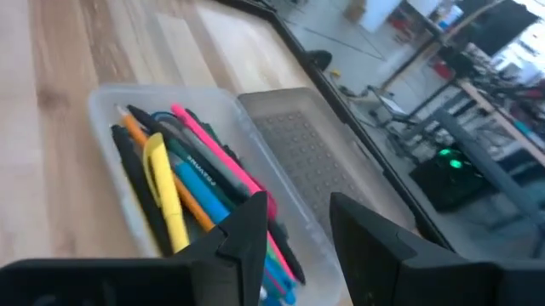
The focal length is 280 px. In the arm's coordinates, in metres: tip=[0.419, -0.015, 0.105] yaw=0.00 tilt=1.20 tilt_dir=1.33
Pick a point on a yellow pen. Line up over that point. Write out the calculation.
Yellow pen: at (162, 179)
Where the gripper would land: (191, 290)
Error right in the picture ~ -0.044 m
Error up in the picture ~ 0.056 m
Picture right, in the arm's axes = (cos(yaw), sin(yaw)) = (cos(0.00), sin(0.00)) = (1.000, 0.000)
Picture up, in the arm's axes = (-sin(yaw), cos(yaw)) = (0.000, 1.000)
Move = error right * picture right + error up * picture up = -0.044 * (1.000, 0.000) + 0.056 * (0.000, 1.000) = (-0.044, 0.056) m
New position = tip + move = (0.419, -0.015) + (-0.044, 0.056) = (0.375, 0.041) m
Distance to move = sqrt((-0.044)**2 + 0.056**2) = 0.071 m
Already lined up (within 0.02 m)? 0.071 >= 0.02, so no
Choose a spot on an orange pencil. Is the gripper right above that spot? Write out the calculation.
Orange pencil: at (139, 136)
Where the gripper would land: (191, 290)
Error right in the picture ~ -0.069 m
Error up in the picture ~ 0.090 m
Picture right, in the arm's axes = (cos(yaw), sin(yaw)) = (cos(0.00), sin(0.00)) = (1.000, 0.000)
Picture up, in the arm's axes = (-sin(yaw), cos(yaw)) = (0.000, 1.000)
Move = error right * picture right + error up * picture up = -0.069 * (1.000, 0.000) + 0.090 * (0.000, 1.000) = (-0.069, 0.090) m
New position = tip + move = (0.419, -0.015) + (-0.069, 0.090) = (0.350, 0.075) m
Distance to move = sqrt((-0.069)**2 + 0.090**2) = 0.113 m
Lined up (within 0.02 m)? 0.113 >= 0.02, so no
